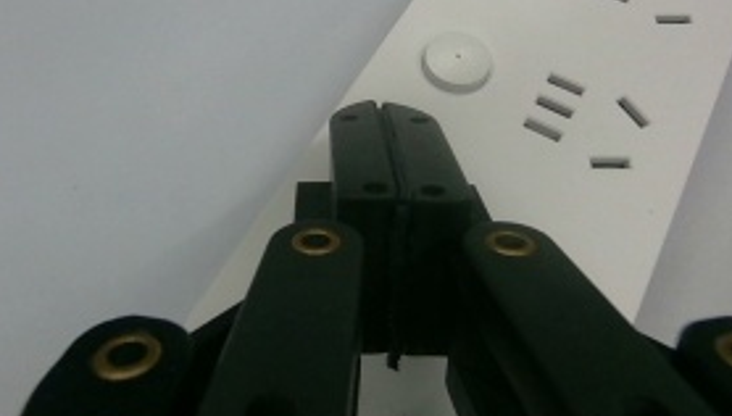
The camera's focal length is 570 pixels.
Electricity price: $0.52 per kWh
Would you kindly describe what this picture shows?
A black gripper with closed jaws is held over a white power strip that has several slots and a round button.
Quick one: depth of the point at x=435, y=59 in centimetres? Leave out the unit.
12.2
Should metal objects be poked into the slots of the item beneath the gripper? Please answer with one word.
No
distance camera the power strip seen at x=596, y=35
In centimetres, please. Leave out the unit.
12.8
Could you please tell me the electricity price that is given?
The electricity price given is $0.52 per kWh.
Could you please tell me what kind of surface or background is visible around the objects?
A plain, pale grey surface
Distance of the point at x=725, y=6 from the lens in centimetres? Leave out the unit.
13.2
